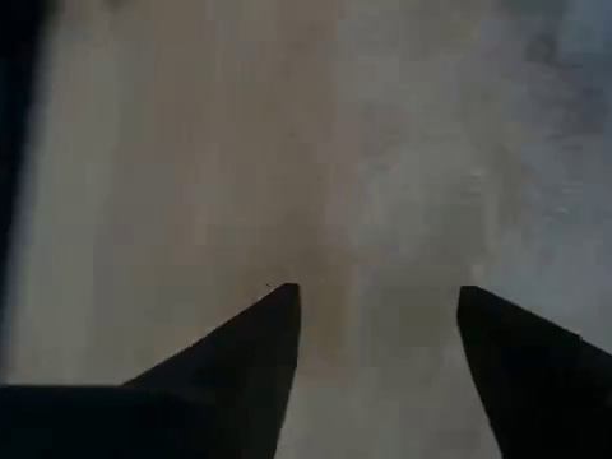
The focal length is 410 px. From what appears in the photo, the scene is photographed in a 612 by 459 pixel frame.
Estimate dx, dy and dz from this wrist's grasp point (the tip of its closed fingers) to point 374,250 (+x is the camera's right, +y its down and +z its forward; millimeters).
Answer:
(5, -11, 39)

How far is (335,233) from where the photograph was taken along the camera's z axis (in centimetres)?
14.8

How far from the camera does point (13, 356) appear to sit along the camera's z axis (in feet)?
0.50

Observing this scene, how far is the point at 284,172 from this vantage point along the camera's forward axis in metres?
0.15

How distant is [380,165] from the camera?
14.9 centimetres

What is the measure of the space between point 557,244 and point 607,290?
0.079ft

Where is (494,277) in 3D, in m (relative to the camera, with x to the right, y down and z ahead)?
(0.068, 0.017, 0.143)

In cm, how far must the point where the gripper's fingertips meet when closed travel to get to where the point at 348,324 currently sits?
4.1

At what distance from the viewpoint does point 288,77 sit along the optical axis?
15.4 cm

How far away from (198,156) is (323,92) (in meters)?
0.05

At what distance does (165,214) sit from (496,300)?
115 mm

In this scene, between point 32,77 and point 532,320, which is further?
point 32,77

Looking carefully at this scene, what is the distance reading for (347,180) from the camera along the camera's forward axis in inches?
5.88

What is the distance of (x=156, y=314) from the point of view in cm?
15.1

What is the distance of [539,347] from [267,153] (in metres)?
0.11

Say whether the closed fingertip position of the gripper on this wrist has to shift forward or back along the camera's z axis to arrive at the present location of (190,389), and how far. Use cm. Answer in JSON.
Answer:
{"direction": "back", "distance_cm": 5.1}

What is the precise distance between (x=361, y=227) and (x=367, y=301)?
1.04 inches

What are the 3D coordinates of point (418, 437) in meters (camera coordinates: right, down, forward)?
(0.040, 0.073, 0.141)

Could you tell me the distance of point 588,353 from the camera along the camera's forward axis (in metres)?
0.06

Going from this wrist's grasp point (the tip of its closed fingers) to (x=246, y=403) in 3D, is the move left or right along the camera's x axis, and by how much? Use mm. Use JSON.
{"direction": "left", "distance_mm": 28}

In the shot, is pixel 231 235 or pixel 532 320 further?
pixel 231 235

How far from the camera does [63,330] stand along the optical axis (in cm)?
15.3

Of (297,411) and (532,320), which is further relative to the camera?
(297,411)

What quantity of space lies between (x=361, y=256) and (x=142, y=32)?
117mm

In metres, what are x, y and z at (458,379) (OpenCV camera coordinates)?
(0.054, 0.053, 0.142)
